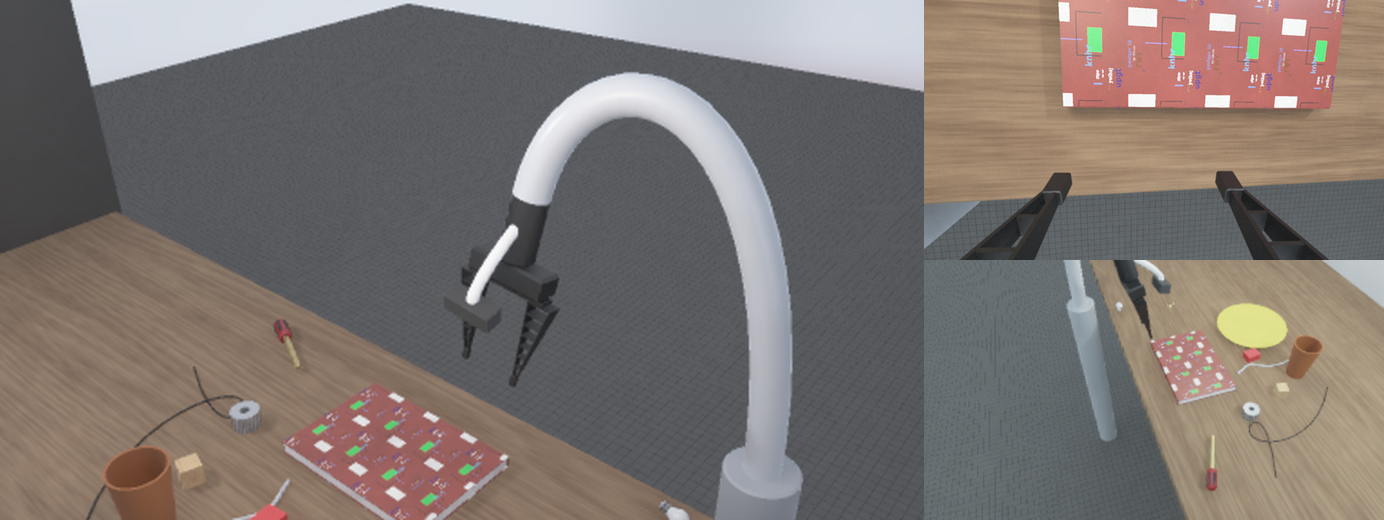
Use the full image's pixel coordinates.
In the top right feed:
Question: So how much further back is the surface at (x=1025, y=202) than the surface at (x=1099, y=122), then?
Answer: 78.7 cm

Question: So how much further back is the surface at (x=1233, y=222) than the surface at (x=1244, y=22), then?
Answer: 97.8 cm

Question: In this image, is the book at (x=1200, y=53) over 40 cm away from the camera?
Answer: nope

Question: Give me the depth of the surface at (x=980, y=47).
Answer: 18.2 cm

Question: Let me know the depth of the surface at (x=1135, y=126).
Answer: 21.2 cm

Question: How much distance separates the camera from the surface at (x=980, y=198)?
Answer: 20.1 cm

Question: I need the actual distance from the surface at (x=980, y=47) to the book at (x=1200, y=53), not the on-screen one.
Answer: 17.1 cm

